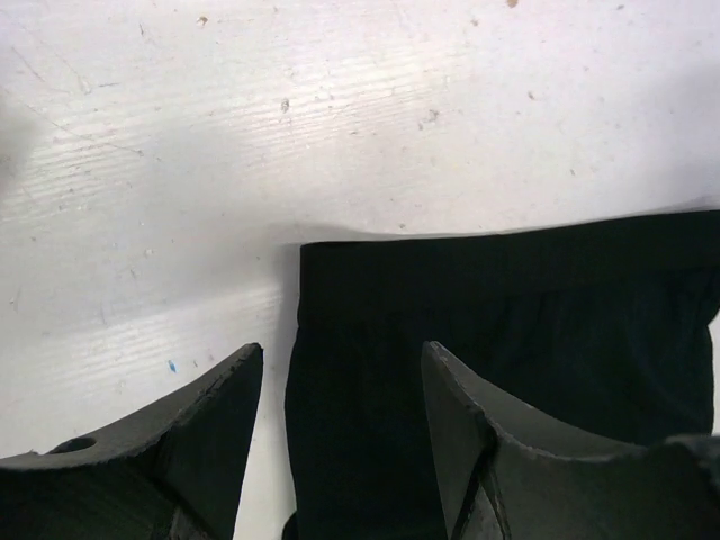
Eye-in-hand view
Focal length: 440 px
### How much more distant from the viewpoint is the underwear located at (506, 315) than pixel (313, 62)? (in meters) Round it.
0.06

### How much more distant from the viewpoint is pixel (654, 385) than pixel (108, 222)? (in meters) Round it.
0.13

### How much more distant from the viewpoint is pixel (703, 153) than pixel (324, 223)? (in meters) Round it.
0.07

